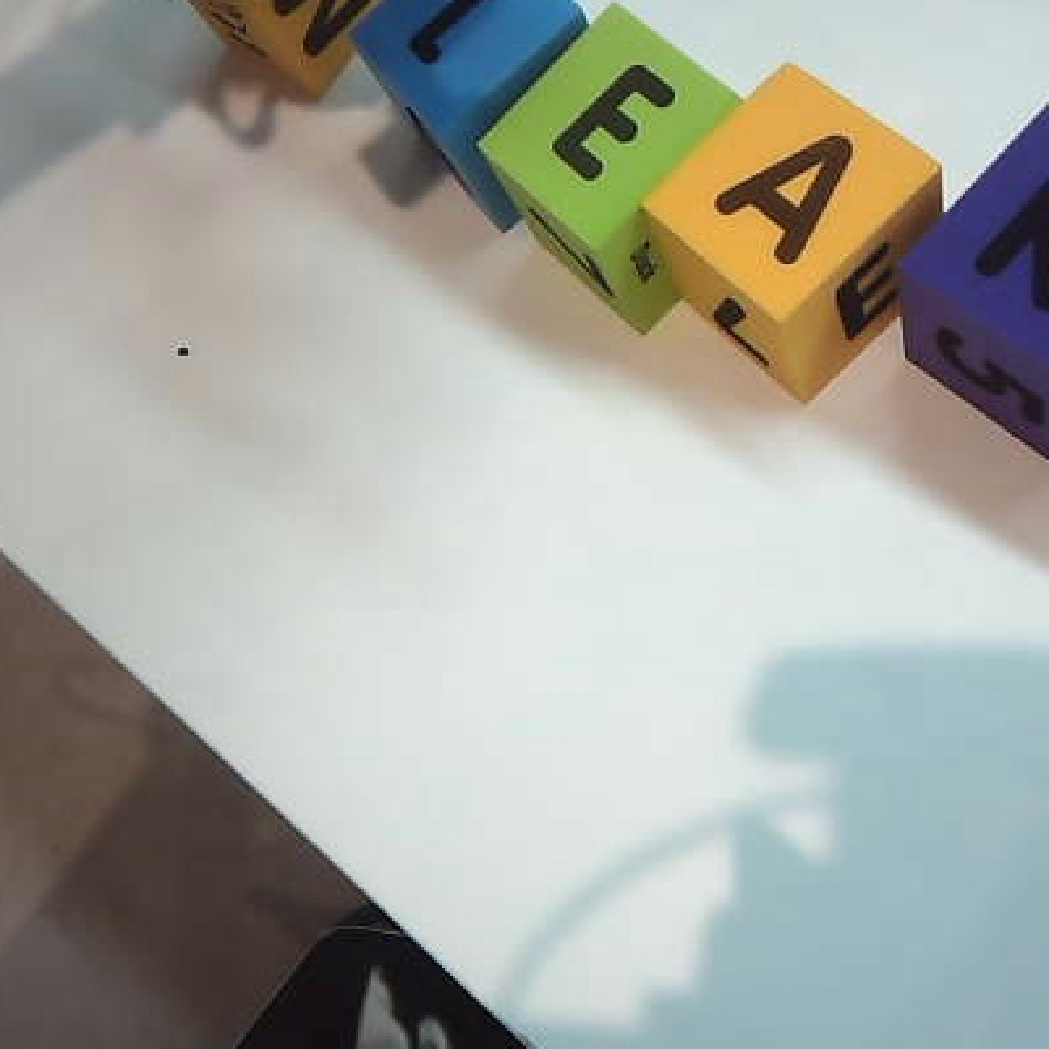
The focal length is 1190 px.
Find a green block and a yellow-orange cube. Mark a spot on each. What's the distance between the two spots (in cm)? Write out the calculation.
Green block: pixel (623, 105), depth ≈ 30.4 cm
Yellow-orange cube: pixel (786, 223), depth ≈ 28.1 cm
Gap in the image plane ≈ 5.2 cm
Depth gap = 30.4 - 28.1 = 2.3 cm
Total distance = √(gap in the image plane² + depth gap²) = √(5.2² + 2.3²) = 5.7 cm
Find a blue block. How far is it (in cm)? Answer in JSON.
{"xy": [1042, 294], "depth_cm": 25.7}
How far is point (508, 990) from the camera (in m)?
0.313
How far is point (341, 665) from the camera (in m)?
0.352
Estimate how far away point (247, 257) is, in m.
0.399
